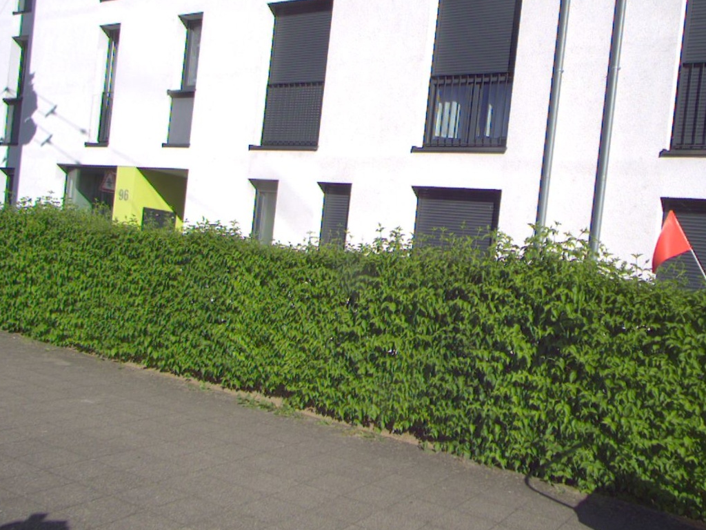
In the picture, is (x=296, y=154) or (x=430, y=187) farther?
(x=296, y=154)

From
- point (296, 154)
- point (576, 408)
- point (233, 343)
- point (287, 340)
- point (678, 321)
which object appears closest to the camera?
point (678, 321)

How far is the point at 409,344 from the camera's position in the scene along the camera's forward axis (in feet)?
18.0

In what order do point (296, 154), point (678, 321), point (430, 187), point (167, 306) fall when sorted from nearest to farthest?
point (678, 321)
point (167, 306)
point (430, 187)
point (296, 154)

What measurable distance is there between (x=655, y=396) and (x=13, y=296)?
25.9ft

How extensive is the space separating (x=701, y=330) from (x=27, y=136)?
1524 cm

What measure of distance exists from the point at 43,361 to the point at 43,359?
0.25 feet

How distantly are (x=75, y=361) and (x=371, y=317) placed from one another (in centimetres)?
378

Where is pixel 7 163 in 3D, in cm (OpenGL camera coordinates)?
(-761, 215, -1627)

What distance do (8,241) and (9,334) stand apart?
1238mm

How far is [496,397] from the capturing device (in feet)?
15.9

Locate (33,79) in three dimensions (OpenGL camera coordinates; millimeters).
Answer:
(-6837, 3862, -15815)

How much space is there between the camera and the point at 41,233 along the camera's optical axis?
8.68 m

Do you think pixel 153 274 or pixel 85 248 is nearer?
pixel 153 274

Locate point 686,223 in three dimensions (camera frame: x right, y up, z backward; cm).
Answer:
(392, 47, -762)

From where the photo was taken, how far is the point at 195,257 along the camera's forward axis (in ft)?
23.2

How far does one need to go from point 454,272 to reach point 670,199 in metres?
3.75

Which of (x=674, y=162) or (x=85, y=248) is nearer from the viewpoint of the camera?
(x=674, y=162)

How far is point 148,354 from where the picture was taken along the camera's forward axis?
7.50 m

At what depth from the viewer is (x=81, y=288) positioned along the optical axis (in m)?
8.30

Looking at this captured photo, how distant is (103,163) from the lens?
14148 mm

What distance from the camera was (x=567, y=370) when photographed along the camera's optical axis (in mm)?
4610

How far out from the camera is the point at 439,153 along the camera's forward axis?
9.50 metres
